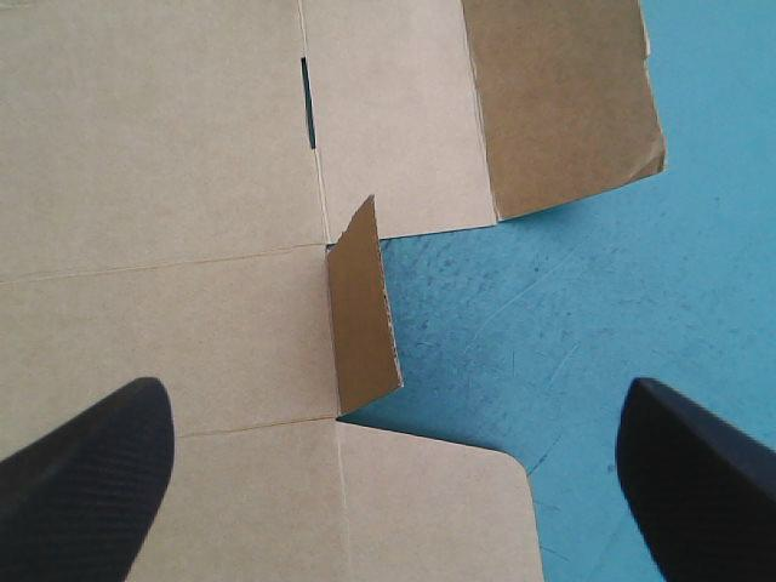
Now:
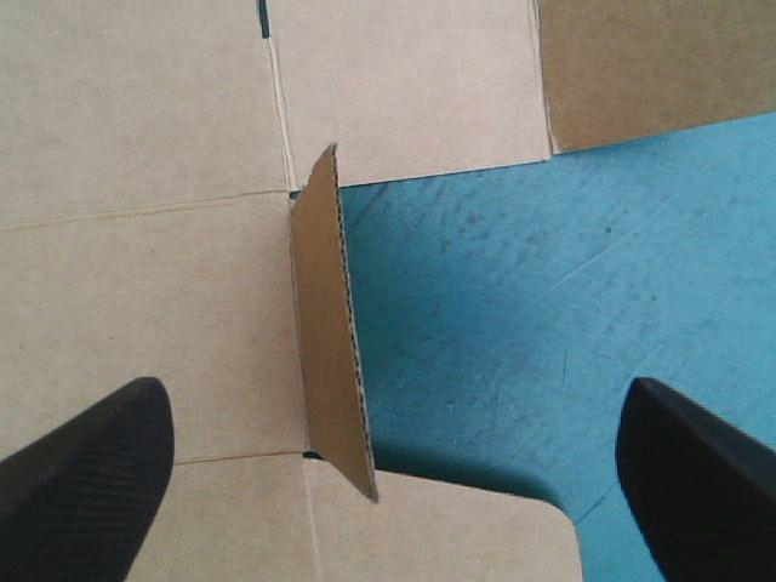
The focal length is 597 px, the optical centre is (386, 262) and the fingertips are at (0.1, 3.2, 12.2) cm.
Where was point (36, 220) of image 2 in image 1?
[150, 264]
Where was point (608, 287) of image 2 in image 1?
[538, 307]
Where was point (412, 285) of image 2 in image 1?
[409, 307]
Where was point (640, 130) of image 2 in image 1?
[549, 203]
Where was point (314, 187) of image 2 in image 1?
[354, 228]
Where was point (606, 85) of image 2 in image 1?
[528, 177]
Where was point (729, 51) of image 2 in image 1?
[593, 154]
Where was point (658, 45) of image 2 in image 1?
[555, 153]
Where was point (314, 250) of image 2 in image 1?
[351, 266]
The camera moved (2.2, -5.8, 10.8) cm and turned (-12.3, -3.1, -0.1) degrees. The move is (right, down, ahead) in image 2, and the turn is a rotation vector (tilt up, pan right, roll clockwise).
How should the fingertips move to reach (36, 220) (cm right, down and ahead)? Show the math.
Same point in image 1: (150, 264)
Lens distortion: small
Corrected for the turn = (150, 264) rotated by (12.3, 3.1, 0.1) degrees = (182, 135)
Shift in x = 182 − 36 = 146 px
Pixels from centre = 182 − 386 = -204 px
Depth = (focal length × move right − pixels from centre × move ahead) / shift = (597 × 2.2 − (-204) × 10.8) / 146 = (1313.4 − (-2203.2)) / 146 = 3516.6 / 146 = 24.1 cm
Right of the camera ≈ -14.0 cm
Down from the camera ≈ -1.7 cm
Offset = (right, down, depth) − fingertips = (-14.0, -1.7, 24.1) − (0.1, 3.2, 12.2) = (-14.1, -4.9, 11.9) cm
Would the fingertips close on that exact spot? no
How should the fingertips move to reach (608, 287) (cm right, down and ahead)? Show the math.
Same point in image 1: (538, 307)
Lens distortion: small
Corrected for the turn = (538, 307) rotated by (12.3, 3.1, 0.1) degrees = (574, 178)
Shift in y = 178 − 287 = -109 px
Pixels from centre = 178 − 262 = -84 px
Depth = (focal length × move down − pixels from centre × move ahead) / shift = (597 × (-5.8) − (-84) × 10.8) / (-109) = (-3462.6 − (-907.2)) / (-109) = -2555.4 / (-109) = 23.4 cm
Right of the camera = (x − centre x) × depth / focal length = (608 − 386) × 23.4 / 597 = 8.7 cm
Down from the camera = (y − centre y) × depth / focal length = (287 − 262) × 23.4 / 597 = 1.0 cm
Offset = (right, down, depth) − fingertips = (8.7, 1.0, 23.4) − (0.1, 3.2, 12.2) = (8.6, -2.2, 11.2) cm
Would the fingertips close on that exact spot? no
